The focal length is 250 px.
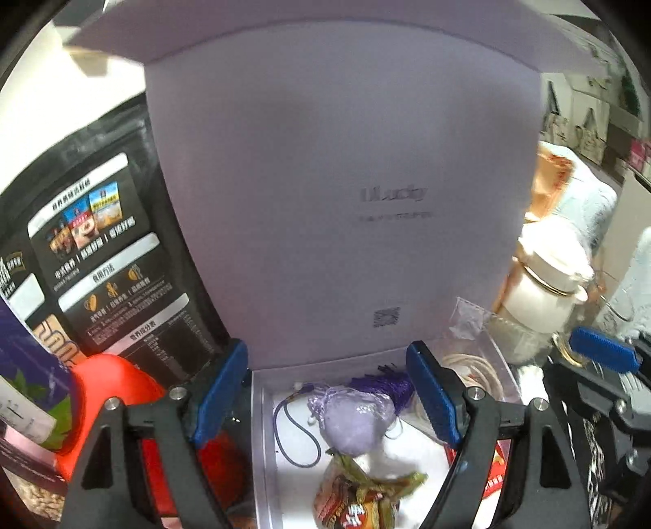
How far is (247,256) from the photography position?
9.8cm

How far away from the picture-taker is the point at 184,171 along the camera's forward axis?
2.88 inches

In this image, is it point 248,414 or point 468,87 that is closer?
point 468,87

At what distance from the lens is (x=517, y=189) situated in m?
0.09

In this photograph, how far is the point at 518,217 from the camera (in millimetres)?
102

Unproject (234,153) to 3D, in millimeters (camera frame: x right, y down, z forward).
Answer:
(-30, -41, 73)

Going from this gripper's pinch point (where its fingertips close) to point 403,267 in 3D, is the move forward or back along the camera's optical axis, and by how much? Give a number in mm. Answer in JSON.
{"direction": "back", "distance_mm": 19}

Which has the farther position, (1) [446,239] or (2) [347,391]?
(2) [347,391]

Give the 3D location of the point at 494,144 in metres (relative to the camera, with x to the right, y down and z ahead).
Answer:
(0.072, -0.056, 0.077)

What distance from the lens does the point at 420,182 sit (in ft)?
0.28

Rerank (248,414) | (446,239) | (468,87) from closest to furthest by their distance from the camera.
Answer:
(468,87) < (446,239) < (248,414)

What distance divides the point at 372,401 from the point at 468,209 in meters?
0.15

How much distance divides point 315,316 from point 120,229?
0.382 feet

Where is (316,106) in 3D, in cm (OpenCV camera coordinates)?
(-0.2, -5.4, 6.6)

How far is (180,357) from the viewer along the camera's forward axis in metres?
0.15

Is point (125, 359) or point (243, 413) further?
point (243, 413)

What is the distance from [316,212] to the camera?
9.0 cm

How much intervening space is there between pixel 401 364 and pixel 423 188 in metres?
0.13

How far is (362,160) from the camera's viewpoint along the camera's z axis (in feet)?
0.26

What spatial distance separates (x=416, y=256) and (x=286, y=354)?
9.1 cm

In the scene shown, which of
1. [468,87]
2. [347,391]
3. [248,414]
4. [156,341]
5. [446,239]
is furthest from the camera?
[248,414]

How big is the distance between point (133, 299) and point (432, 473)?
0.26 metres

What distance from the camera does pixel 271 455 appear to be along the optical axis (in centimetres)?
18.1

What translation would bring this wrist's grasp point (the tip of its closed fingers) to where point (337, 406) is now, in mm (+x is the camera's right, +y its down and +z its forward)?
(11, 67, 46)

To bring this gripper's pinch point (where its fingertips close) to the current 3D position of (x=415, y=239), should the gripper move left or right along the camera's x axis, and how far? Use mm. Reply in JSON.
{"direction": "right", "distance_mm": 40}

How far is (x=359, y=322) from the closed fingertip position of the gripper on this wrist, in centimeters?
2.1
